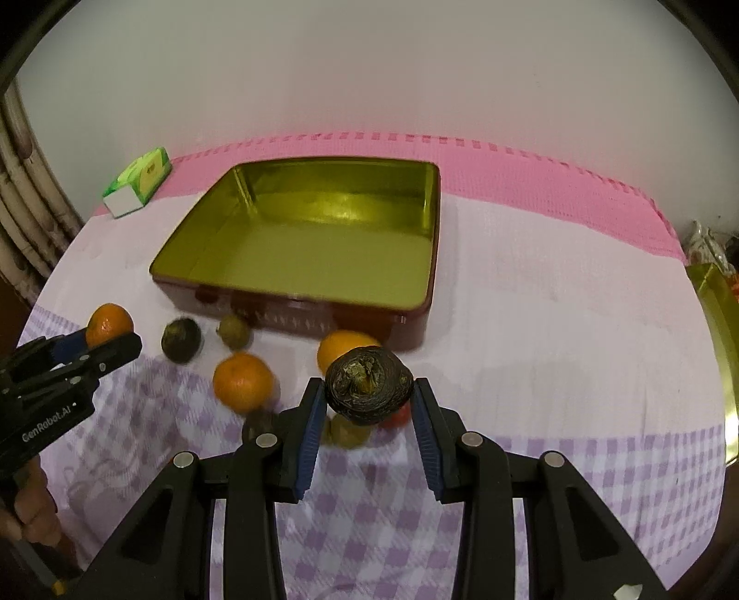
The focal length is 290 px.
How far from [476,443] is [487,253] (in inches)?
8.03

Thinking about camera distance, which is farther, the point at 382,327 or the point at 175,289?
the point at 175,289

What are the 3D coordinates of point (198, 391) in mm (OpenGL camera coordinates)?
(-129, -60, -186)

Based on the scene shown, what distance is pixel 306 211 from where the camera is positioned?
287mm

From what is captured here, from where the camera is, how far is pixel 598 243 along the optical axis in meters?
0.24

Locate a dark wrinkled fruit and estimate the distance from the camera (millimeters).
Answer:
(368, 386), 107 millimeters

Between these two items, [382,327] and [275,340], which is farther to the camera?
[275,340]

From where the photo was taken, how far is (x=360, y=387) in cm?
10.7

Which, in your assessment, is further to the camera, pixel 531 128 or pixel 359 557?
pixel 531 128

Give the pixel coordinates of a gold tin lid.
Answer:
(716, 342)

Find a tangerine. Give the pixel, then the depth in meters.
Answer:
(243, 381), 0.156 meters

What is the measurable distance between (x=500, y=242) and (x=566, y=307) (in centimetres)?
8.8

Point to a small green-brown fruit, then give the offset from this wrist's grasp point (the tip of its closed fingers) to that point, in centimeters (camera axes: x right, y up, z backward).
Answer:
(234, 331), offset (-9.7, 2.3, -6.2)

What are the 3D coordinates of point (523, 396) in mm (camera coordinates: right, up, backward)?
(108, -57, -168)

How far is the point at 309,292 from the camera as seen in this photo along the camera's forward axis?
22.8cm

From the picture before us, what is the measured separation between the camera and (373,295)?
22.2 centimetres

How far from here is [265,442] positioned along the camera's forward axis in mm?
75

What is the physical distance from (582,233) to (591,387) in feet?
0.62

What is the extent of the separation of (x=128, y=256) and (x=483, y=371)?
1.458 feet

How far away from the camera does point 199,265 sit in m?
0.26

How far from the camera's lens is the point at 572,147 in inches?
11.84
